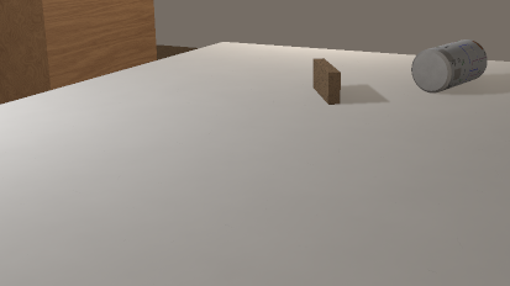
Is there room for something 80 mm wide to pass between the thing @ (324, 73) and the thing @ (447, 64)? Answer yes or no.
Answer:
Yes
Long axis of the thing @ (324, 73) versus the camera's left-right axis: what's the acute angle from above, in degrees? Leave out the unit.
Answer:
83
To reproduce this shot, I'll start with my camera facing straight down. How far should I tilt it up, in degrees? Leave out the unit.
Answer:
72
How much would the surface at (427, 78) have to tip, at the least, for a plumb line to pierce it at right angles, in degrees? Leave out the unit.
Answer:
90
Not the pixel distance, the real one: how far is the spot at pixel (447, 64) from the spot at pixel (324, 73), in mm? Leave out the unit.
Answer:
180
